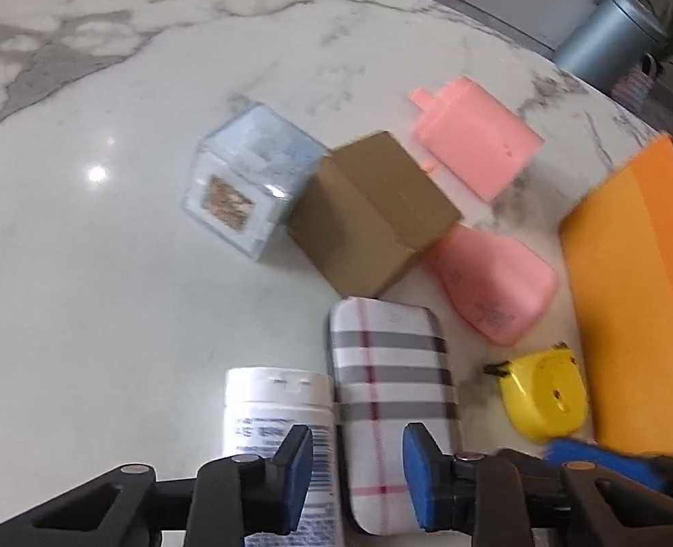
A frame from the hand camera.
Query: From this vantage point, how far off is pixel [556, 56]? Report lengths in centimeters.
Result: 164.3
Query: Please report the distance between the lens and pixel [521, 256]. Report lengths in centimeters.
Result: 25.9
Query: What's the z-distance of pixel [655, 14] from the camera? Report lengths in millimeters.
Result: 1647
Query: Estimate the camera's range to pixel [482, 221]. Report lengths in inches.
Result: 13.1
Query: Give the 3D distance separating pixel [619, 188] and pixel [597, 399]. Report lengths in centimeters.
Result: 14.4
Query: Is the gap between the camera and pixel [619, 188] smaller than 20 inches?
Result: Yes.
